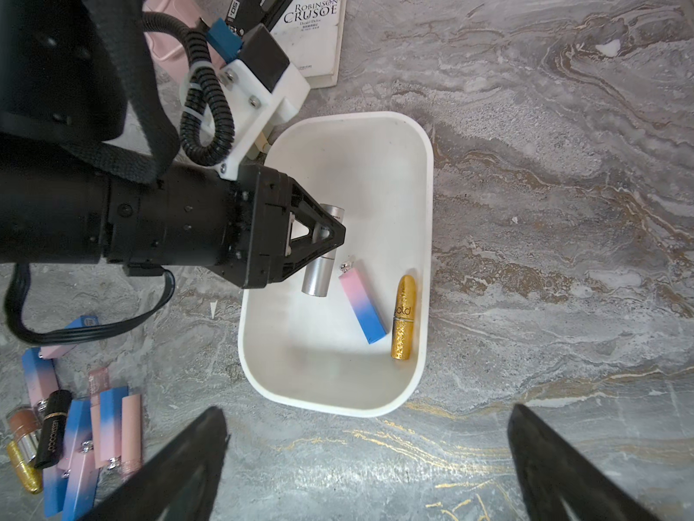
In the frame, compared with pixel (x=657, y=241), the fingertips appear lower.
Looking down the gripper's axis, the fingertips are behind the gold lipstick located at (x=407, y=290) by 18.0 cm.
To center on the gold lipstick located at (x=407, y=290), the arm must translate right.
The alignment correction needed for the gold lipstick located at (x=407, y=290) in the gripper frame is 3.3 cm to the right and 6.6 cm down.
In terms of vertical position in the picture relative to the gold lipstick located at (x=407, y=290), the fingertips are further down.
